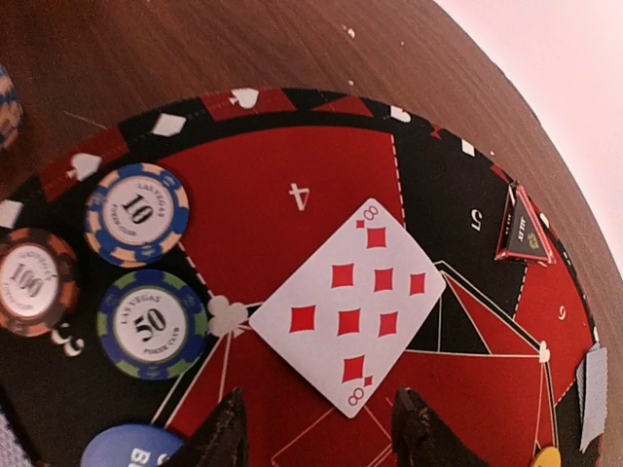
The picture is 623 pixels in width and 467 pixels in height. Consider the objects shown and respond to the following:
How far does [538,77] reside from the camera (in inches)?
10.97

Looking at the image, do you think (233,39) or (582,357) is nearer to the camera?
(233,39)

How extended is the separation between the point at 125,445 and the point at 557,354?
10.46 inches

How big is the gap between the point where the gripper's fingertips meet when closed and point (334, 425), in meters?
0.04

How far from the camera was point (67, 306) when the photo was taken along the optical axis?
9.0 centimetres

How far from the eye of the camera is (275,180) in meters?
0.15

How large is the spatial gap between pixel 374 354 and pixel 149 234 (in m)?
0.10

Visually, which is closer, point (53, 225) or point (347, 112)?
point (53, 225)

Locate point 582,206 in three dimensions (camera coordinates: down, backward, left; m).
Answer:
(-0.026, -0.276, -0.287)

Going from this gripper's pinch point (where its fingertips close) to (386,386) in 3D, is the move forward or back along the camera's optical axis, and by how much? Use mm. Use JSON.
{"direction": "forward", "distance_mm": 42}

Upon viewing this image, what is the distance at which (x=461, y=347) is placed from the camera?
0.16m

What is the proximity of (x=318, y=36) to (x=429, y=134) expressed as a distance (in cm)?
9.8

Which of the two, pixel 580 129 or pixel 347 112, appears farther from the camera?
pixel 580 129

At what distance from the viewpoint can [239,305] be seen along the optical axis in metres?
0.12

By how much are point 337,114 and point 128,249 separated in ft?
0.41

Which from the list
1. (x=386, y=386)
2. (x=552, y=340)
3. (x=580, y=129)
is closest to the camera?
(x=386, y=386)

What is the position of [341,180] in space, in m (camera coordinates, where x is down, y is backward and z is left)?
(-0.024, -0.159, -0.012)

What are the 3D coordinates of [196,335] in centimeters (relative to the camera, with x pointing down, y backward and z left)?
(3.7, -10.8, 4.2)

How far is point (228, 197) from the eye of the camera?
13.5 centimetres

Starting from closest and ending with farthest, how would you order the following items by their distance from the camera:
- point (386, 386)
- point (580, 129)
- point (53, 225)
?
point (53, 225)
point (386, 386)
point (580, 129)

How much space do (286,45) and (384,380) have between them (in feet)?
0.63

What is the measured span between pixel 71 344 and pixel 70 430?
0.03 m

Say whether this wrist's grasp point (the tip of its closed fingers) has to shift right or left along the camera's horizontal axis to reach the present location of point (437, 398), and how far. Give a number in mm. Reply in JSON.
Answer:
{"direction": "right", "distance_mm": 58}

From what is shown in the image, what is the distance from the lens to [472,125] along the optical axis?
0.23 metres

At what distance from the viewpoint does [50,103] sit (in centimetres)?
11.7

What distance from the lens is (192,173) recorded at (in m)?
0.13

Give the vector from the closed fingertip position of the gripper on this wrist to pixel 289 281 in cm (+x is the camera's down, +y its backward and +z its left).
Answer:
(-3.4, -4.1, 1.2)
